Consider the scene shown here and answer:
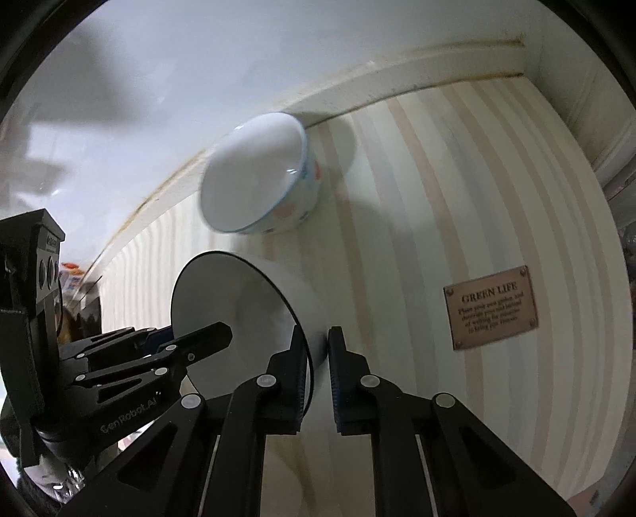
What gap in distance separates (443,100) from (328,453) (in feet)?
1.170

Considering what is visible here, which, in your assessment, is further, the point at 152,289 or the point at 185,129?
the point at 152,289

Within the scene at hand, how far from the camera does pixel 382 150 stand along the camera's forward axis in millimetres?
200

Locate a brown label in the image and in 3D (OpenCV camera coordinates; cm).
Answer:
[490,311], at (12.8, 3.0, 14.7)

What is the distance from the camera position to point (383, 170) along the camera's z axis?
0.197 meters

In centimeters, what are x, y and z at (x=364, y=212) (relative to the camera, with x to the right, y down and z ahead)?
(4.1, -4.9, 20.0)

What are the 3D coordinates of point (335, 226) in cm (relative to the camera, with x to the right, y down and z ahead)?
(1.6, -3.8, 21.0)

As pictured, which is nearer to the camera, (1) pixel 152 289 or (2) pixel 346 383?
(2) pixel 346 383

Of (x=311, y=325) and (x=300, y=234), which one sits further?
(x=300, y=234)

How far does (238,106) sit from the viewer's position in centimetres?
20.4

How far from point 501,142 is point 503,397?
8.40 inches

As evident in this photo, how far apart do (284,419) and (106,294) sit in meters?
0.679

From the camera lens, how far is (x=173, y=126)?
0.201 m

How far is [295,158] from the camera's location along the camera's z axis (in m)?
0.237

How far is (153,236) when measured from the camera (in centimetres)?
35.3

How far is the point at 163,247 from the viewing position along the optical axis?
331 mm

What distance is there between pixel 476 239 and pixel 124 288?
0.581 meters

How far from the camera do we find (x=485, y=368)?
142 mm
